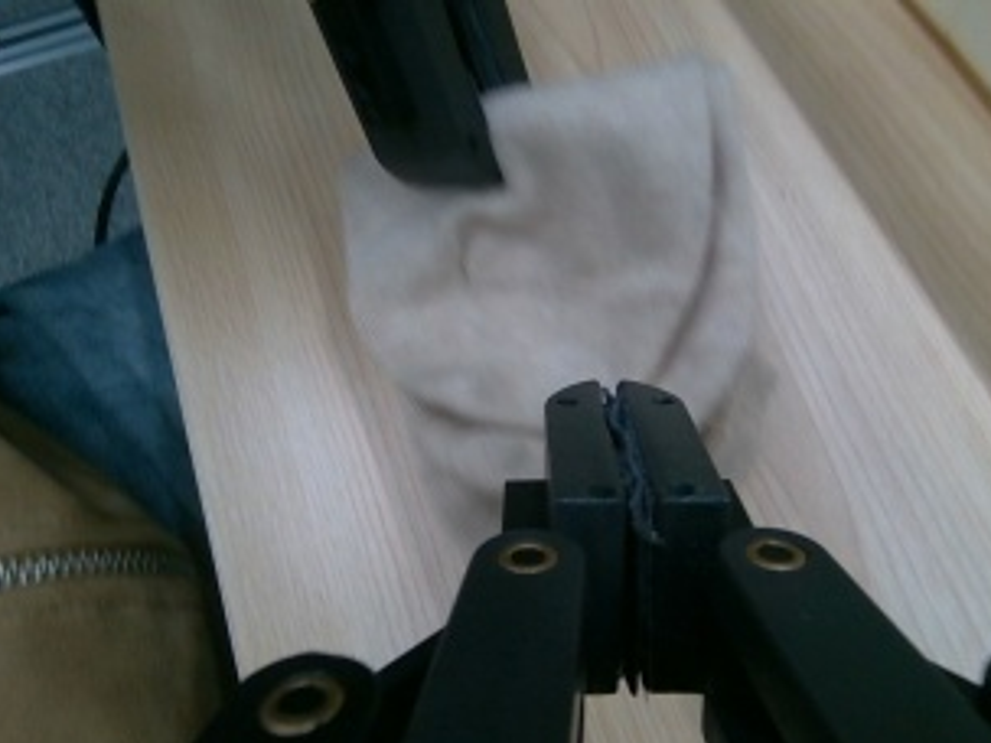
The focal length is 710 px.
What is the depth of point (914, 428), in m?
0.154
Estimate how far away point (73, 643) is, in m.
0.170
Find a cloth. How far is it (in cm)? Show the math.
Position in the image: (578, 294)
Opposite edges: (371, 348), (748, 204)
Apparent size = √((748 - 371)² + (348 - 204)²) = 404 px
True size ≈ 9.5 cm
Depth = focal length × true size / apparent size = 710 × 9.5 / 404 = 16.7 cm
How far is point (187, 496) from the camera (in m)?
0.244
